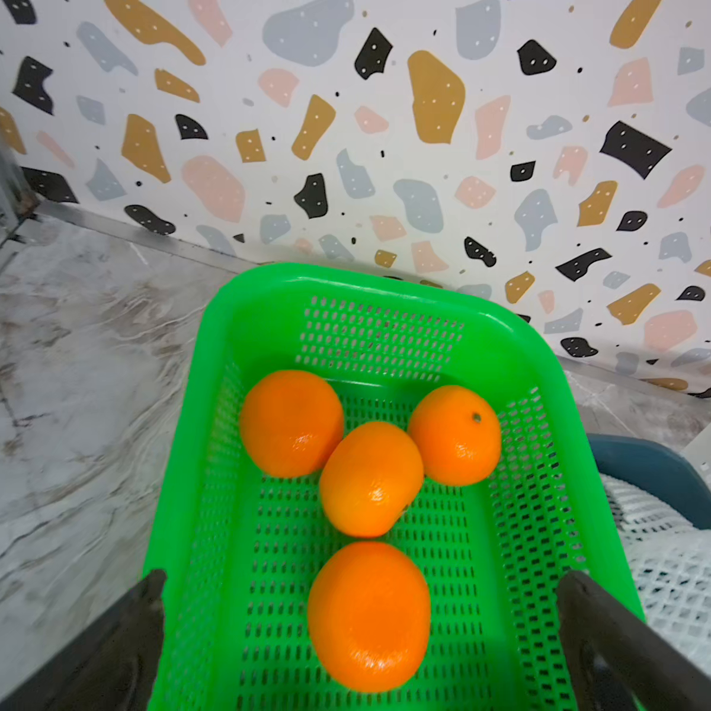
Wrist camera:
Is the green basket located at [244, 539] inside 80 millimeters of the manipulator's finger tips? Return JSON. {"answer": false}
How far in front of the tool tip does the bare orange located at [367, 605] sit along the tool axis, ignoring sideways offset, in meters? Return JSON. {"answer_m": 0.081}
